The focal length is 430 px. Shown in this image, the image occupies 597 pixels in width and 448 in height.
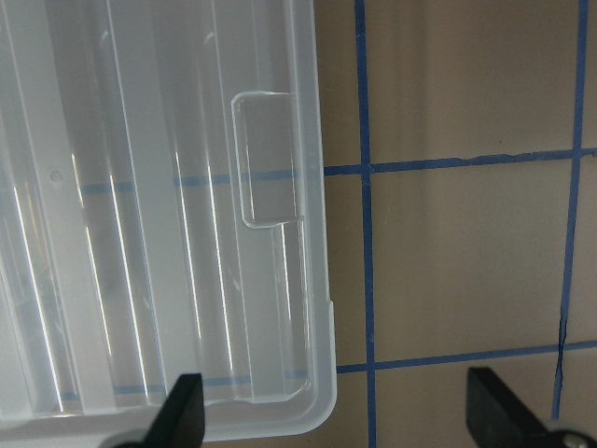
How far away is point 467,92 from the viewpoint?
1.504ft

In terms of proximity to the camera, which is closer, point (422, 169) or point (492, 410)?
point (492, 410)

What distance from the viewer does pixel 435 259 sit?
1.634 ft

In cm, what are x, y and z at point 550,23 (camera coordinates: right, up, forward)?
(26.0, 20.8, 44.8)

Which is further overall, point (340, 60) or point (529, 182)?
point (529, 182)

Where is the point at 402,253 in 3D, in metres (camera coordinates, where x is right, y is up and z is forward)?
(0.116, -0.033, 0.494)

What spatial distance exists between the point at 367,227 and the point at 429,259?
0.08 metres

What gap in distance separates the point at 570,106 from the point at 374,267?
27.5 cm

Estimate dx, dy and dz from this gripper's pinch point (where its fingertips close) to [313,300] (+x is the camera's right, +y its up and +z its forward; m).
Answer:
(-0.003, 0.006, 0.136)

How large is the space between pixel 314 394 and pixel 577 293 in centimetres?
38.4

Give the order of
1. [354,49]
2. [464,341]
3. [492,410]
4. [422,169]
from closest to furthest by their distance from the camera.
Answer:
1. [492,410]
2. [354,49]
3. [422,169]
4. [464,341]

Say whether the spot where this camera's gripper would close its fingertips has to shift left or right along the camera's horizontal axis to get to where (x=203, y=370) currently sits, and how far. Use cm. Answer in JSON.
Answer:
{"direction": "left", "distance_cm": 11.6}

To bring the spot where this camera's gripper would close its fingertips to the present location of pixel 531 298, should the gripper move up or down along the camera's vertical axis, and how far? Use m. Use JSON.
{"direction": "down", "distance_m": 0.031}

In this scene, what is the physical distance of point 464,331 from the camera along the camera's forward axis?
521mm

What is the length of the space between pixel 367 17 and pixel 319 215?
253 millimetres

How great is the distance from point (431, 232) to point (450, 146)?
0.320 feet

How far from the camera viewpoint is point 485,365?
53.4 cm

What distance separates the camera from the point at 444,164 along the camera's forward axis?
47.4 cm

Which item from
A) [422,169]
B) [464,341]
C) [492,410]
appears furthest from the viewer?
[464,341]

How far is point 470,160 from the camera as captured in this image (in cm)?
47.5

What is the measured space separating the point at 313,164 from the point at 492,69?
11.01 inches

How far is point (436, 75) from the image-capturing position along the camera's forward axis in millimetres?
452

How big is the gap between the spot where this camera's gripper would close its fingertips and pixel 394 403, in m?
0.42

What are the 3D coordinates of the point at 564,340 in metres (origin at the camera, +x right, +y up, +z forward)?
(0.326, -0.143, 0.534)

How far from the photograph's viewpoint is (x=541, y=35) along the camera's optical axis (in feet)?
1.48

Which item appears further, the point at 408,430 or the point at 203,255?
the point at 408,430

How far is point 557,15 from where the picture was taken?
0.45 m
